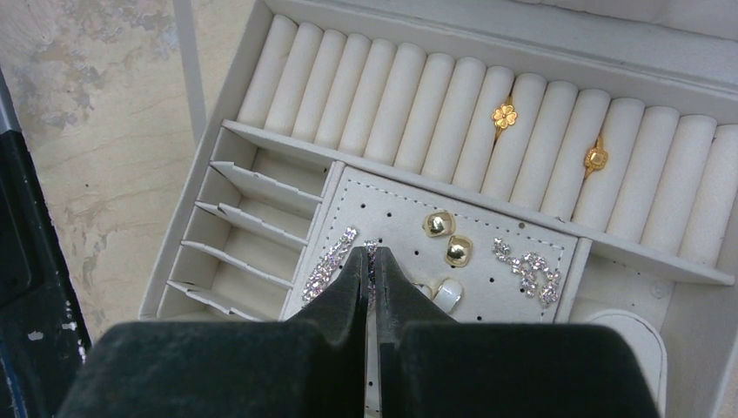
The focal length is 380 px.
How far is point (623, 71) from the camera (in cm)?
14.7
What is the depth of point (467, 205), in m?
0.159
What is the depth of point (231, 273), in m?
0.207
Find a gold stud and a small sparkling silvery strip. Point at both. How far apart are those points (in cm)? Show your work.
Gold stud: at (459, 243), depth ≈ 15.6 cm
Small sparkling silvery strip: at (529, 265), depth ≈ 15.0 cm
Offset in the image plane ≈ 2.8 cm
Depth offset = 15.6 - 15.0 = 0.6 cm
Distance = √(offset in the image plane² + depth offset²) = √(2.8² + 0.6²) = 2.9 cm
